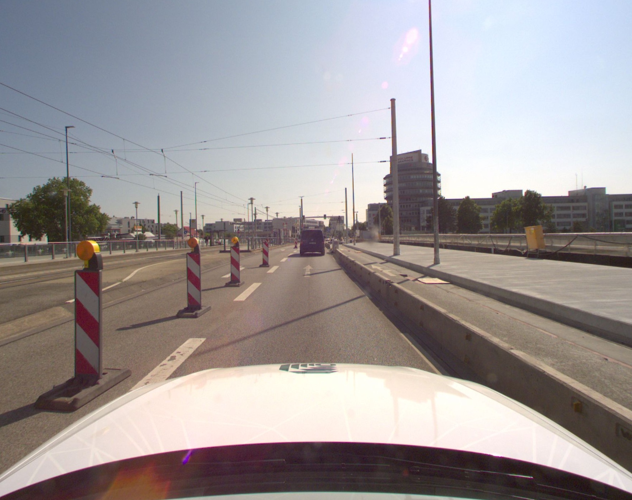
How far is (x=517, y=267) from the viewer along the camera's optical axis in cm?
1260

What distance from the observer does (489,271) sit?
11.7 metres

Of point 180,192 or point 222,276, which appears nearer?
point 222,276

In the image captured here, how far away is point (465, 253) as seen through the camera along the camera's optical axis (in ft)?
67.0

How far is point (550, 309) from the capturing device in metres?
6.85

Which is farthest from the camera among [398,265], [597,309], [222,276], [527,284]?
[398,265]

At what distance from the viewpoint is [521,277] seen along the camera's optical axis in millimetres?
10108

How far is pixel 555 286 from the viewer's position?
840 cm

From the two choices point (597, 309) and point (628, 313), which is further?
point (597, 309)

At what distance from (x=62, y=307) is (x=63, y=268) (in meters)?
10.9

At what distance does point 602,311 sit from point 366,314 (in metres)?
3.83

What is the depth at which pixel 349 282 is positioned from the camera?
436 inches

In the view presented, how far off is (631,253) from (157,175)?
2337 cm

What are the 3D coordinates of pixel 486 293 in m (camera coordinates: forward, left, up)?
(9.28, -4.42, -1.09)

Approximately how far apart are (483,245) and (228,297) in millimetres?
18401

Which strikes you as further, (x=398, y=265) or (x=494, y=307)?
(x=398, y=265)

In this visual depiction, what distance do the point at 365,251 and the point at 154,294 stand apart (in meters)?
23.1

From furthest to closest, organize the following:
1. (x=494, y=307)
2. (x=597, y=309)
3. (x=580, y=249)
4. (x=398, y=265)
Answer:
(x=398, y=265), (x=580, y=249), (x=494, y=307), (x=597, y=309)

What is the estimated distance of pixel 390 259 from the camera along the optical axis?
20.7 m

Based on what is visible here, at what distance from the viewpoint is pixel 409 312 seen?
5.97 m

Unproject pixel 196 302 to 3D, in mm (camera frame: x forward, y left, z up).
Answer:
(6933, 2416, -1032)

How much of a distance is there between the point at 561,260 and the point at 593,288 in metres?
8.53

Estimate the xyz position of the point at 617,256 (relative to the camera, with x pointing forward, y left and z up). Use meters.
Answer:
(12.50, -10.47, -0.20)
